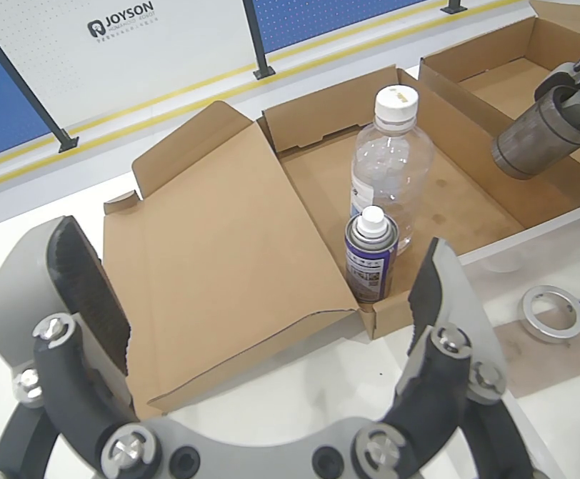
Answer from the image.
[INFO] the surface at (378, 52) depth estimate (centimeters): 223.6
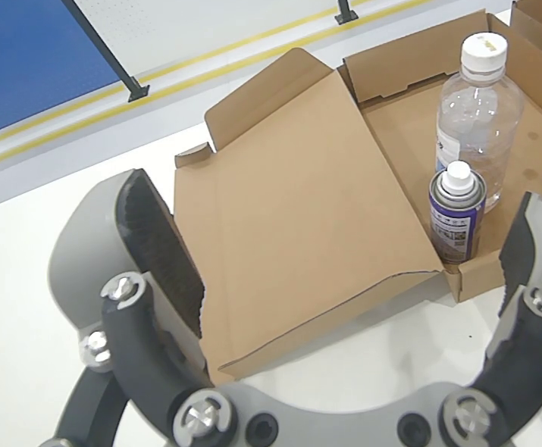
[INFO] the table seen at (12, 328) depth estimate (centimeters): 49.9
